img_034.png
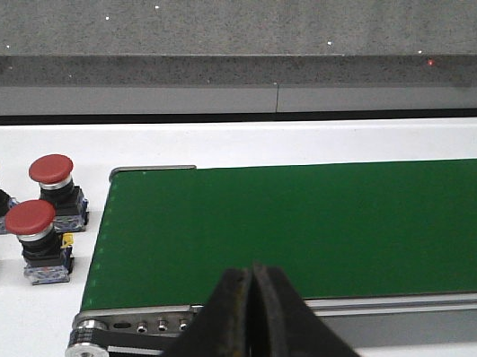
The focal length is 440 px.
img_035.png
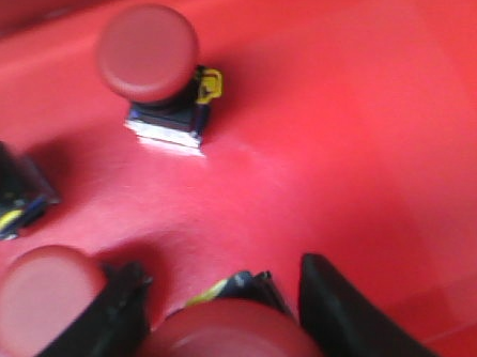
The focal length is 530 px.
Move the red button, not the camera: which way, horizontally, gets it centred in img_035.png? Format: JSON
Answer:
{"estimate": "right"}
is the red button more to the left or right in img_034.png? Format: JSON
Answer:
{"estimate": "left"}
